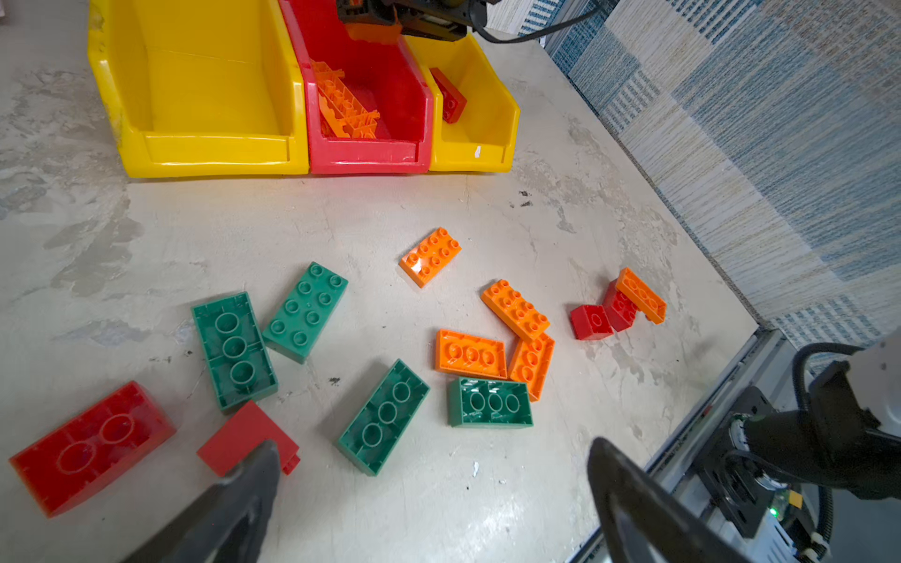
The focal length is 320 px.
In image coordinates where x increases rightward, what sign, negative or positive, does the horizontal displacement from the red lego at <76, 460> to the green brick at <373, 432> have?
positive
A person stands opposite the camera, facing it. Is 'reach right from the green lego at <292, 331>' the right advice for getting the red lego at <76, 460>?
yes
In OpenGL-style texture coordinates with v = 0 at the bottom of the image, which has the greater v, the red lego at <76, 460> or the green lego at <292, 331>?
the green lego
